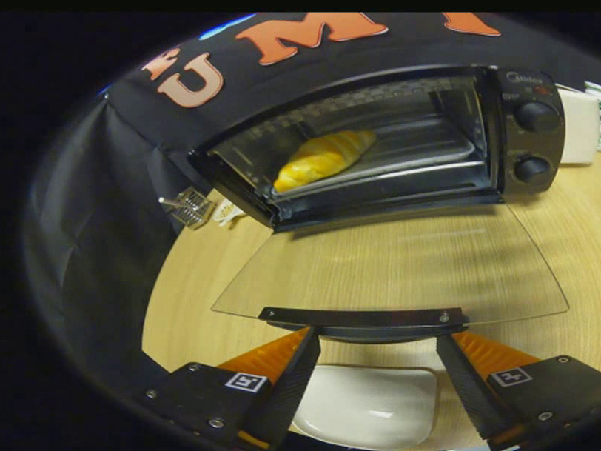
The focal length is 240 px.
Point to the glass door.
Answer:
(399, 264)

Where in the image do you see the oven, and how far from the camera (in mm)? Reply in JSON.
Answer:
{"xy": [383, 147], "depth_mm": 289}

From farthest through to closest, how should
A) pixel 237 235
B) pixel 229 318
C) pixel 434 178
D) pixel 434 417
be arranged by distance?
pixel 237 235 > pixel 229 318 > pixel 434 178 > pixel 434 417

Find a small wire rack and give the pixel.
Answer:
(189, 208)

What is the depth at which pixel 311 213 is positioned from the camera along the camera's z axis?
1.102 ft

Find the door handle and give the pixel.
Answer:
(363, 318)

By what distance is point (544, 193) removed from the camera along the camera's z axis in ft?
0.62

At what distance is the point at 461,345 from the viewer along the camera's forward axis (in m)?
0.09

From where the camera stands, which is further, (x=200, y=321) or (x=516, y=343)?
(x=200, y=321)

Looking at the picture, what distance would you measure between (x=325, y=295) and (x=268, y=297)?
0.09 metres

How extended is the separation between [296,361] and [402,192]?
0.757 ft

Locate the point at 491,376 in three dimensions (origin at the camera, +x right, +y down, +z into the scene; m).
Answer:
(0.068, 0.067, 0.053)

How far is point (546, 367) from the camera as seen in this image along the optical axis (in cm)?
4.0

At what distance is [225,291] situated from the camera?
38.7 cm

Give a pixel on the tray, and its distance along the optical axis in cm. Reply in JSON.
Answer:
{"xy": [414, 158], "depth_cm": 24.2}

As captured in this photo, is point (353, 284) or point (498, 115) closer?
point (498, 115)

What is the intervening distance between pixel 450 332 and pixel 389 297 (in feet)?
0.39

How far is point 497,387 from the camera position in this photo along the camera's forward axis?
0.04 meters

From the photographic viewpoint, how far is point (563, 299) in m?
0.11

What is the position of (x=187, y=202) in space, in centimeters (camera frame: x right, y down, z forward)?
(-31.6, -7.7, 61.6)

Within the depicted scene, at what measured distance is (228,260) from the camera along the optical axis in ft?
1.48

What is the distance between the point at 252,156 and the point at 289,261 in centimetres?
17.6
